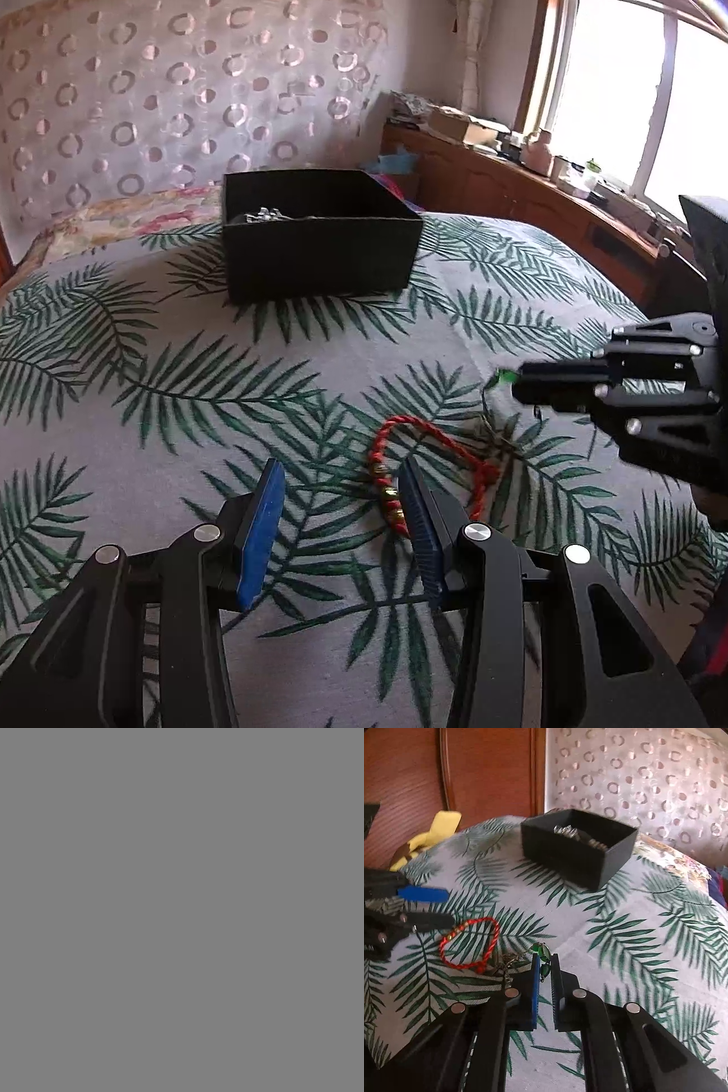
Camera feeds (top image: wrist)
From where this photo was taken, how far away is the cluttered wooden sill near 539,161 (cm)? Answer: 131.8 centimetres
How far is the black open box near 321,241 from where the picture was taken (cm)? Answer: 19.4 centimetres
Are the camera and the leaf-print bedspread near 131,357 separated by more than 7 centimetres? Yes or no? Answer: yes
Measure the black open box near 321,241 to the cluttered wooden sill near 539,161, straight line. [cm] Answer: 170.7 centimetres
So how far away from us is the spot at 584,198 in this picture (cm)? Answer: 117.2 centimetres
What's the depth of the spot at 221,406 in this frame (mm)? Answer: 155 millimetres
